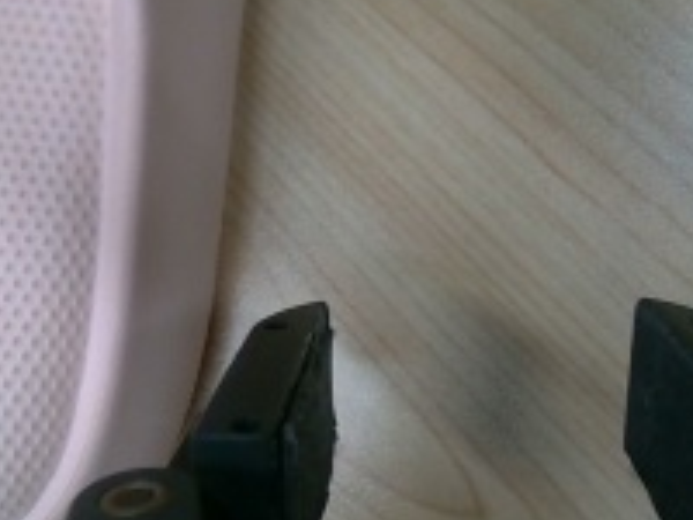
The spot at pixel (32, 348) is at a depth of 112 millimeters.
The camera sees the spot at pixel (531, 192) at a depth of 130 millimeters.
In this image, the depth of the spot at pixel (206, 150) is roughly 123 millimeters.
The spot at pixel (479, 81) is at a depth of 130 millimeters.
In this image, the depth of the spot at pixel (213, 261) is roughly 131 millimeters.
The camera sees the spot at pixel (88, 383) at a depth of 115 millimeters.
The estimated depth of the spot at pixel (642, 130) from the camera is 127 millimeters.
